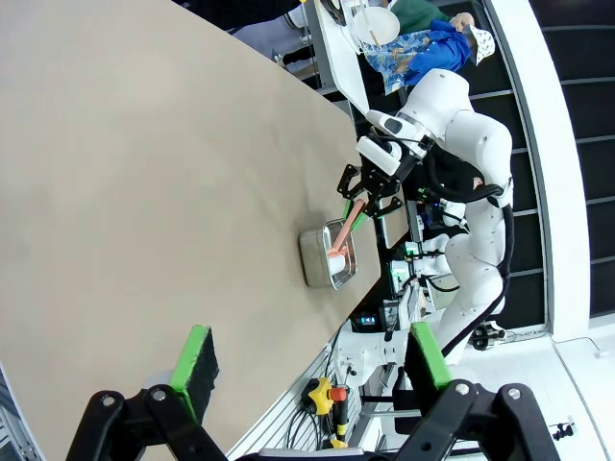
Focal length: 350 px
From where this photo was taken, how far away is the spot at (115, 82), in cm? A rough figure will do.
30 cm.
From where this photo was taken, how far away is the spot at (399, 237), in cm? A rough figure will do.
248 cm.
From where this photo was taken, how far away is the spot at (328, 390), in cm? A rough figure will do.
87 cm.
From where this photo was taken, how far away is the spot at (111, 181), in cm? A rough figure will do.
29 cm.
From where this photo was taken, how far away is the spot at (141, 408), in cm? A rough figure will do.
9 cm.
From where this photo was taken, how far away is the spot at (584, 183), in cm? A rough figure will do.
273 cm.
